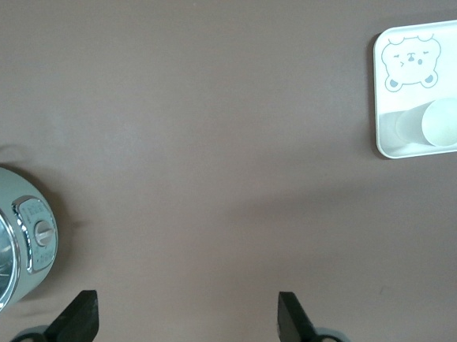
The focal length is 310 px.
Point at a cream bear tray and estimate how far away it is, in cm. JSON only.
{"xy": [415, 67], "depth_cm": 52.9}
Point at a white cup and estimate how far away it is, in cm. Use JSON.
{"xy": [429, 124], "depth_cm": 46.4}
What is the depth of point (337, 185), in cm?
56.0
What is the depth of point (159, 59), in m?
0.524
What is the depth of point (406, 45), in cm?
52.3
